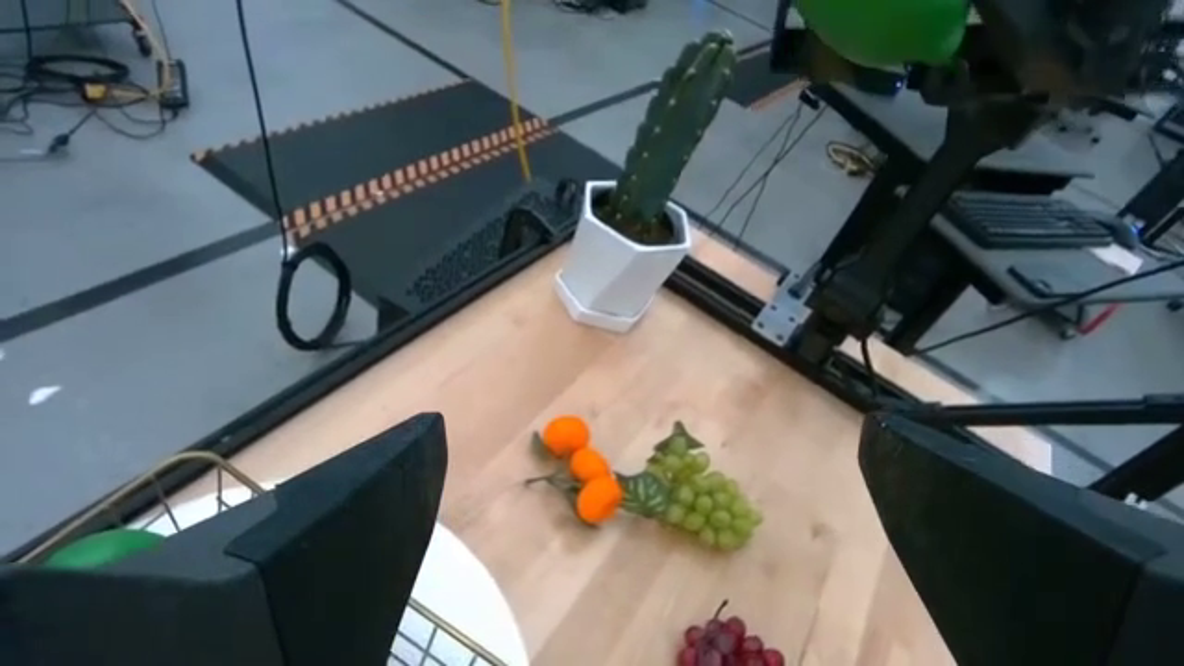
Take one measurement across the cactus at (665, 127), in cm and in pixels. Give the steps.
True span: about 6.1 cm
Endpoints: (644, 117), (697, 143)
Span in pixels = sqrt((697 - 644)^2 + (143 - 117)^2) = 59 px
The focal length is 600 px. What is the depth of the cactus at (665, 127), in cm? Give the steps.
Distance from the camera = focal length * true span / span in pixels = 600 * 6.1 / 59 = 62.0 cm
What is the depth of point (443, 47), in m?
3.314
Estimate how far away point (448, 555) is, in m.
0.499
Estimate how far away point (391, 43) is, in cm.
315.5
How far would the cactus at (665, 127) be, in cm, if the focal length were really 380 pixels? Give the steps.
Distance from the camera = focal length * true span / span in pixels = 380 * 6.1 / 59 = 39.3 cm
